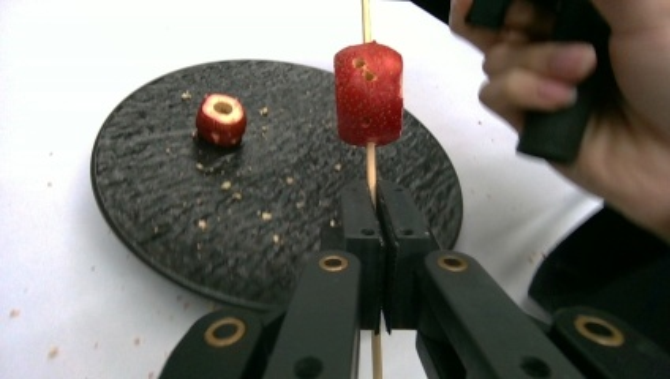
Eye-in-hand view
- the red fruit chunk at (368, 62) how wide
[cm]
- The red fruit chunk at (368, 62) measures 1.8 cm across.
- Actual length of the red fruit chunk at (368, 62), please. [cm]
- Judging from the image, the red fruit chunk at (368, 62) is about 2.6 cm long.
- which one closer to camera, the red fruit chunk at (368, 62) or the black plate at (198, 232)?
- Of the red fruit chunk at (368, 62) and the black plate at (198, 232), the shallower in depth is the red fruit chunk.
